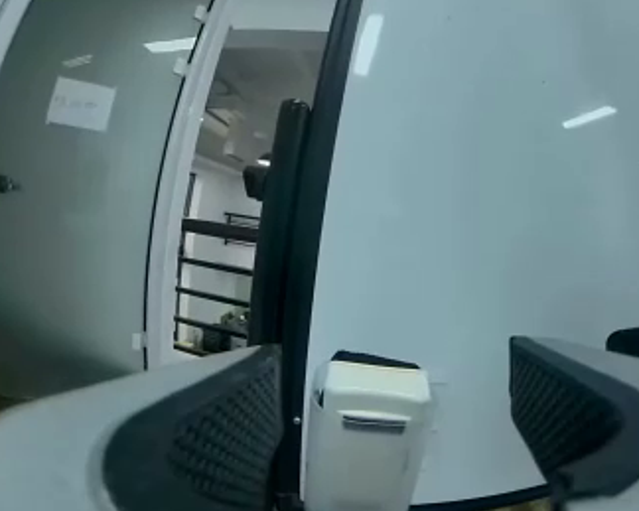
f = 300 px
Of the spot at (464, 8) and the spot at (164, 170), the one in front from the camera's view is the spot at (464, 8).
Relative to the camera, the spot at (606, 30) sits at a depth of 6.0 inches.
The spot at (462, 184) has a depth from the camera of 7.4 inches.
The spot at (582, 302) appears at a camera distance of 7.4 inches.
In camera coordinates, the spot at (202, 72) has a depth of 53.9 inches.
